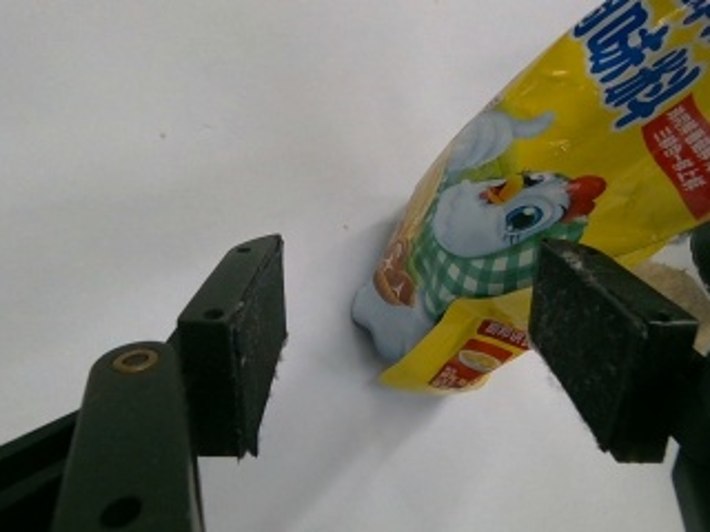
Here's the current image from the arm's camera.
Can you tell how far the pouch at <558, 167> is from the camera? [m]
0.133 m
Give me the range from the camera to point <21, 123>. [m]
0.149 m
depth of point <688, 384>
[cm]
6.9 cm
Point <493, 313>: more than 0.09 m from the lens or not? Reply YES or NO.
YES
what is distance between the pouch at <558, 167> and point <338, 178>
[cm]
10.4 cm
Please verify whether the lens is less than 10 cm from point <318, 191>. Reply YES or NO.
NO
